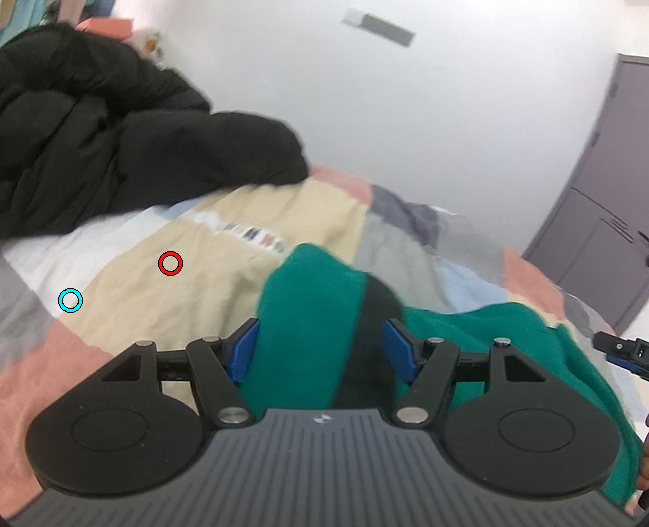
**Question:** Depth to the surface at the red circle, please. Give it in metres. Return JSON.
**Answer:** {"estimate_m": 0.278}

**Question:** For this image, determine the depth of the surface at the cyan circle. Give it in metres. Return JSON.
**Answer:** {"estimate_m": 0.196}

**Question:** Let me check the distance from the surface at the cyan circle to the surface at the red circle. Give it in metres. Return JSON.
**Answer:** {"estimate_m": 0.111}

